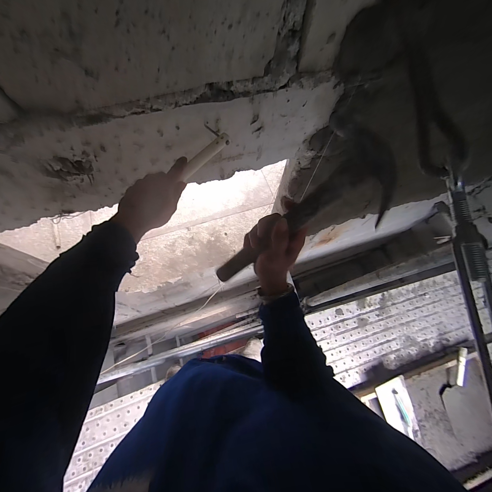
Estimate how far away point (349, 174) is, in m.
0.31
